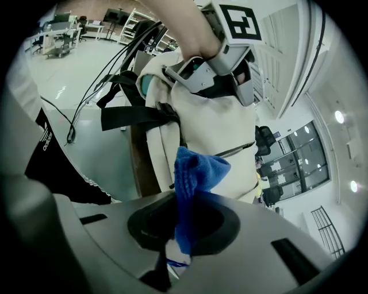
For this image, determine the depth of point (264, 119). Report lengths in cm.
roughly 377 centimeters
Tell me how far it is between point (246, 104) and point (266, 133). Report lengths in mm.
roughly 1417 millimeters
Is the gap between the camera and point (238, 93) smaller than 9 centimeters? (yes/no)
no
